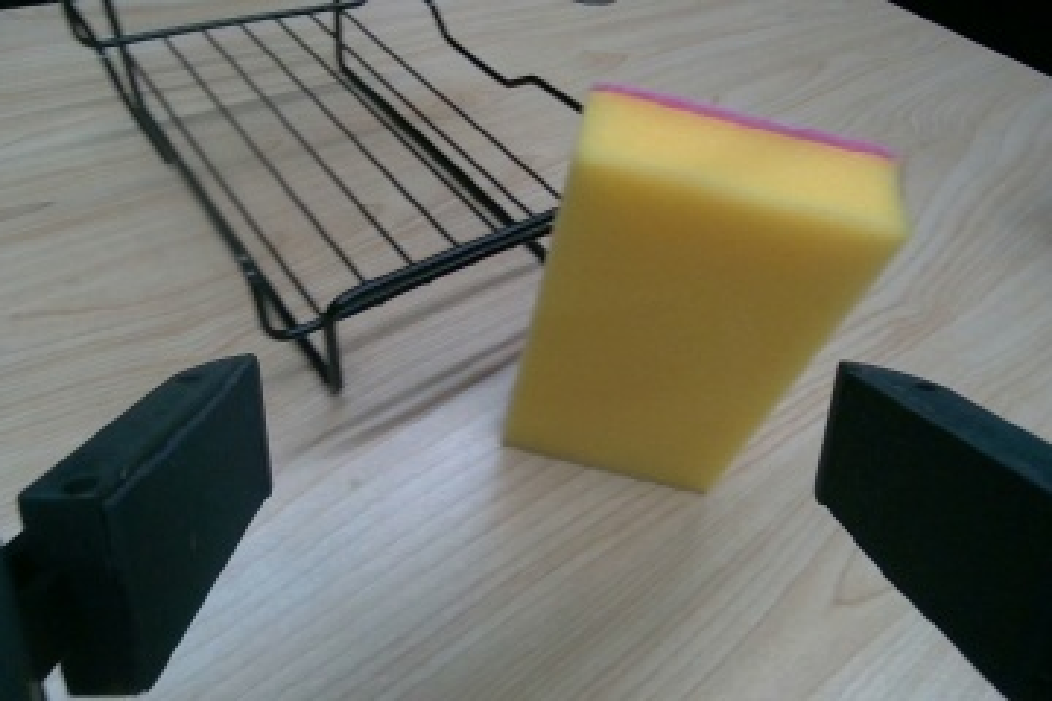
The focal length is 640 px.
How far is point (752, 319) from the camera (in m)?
0.147
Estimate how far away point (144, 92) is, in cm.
30.9
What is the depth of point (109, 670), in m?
0.064
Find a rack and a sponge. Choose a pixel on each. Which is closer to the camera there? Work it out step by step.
Rack: pixel (357, 182), depth ≈ 28.5 cm
Sponge: pixel (732, 232), depth ≈ 13.1 cm
Comparison: 13.1 < 28.5
Closer to the camera: sponge
